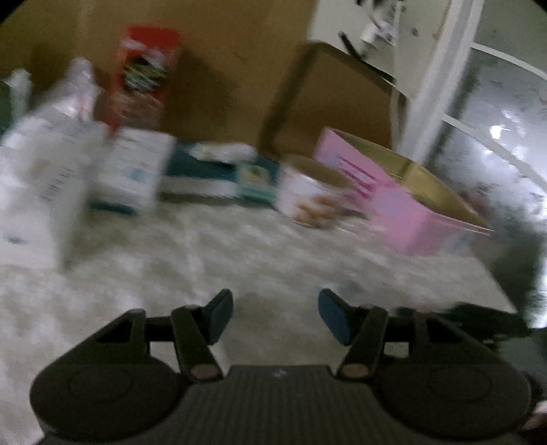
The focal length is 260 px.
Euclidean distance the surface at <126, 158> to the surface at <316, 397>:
23.3 cm
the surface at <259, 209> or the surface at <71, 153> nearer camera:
The surface at <71, 153>
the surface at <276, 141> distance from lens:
50.8 cm
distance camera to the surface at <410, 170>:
59.5 cm
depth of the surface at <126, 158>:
19.4 cm
